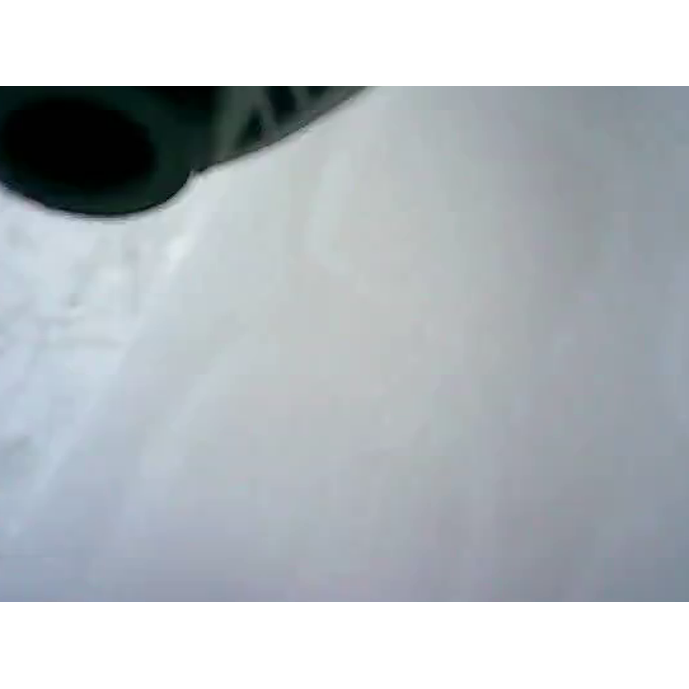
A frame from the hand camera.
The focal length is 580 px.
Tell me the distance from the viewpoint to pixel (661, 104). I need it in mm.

192 millimetres

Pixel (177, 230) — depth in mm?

208 millimetres

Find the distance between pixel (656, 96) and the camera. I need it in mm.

191 millimetres

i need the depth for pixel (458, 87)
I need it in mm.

190 millimetres

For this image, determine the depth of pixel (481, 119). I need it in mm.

194 millimetres

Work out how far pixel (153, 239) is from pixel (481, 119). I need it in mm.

123 millimetres

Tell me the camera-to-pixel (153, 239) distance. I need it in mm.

209 millimetres

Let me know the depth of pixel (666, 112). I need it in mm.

193 millimetres

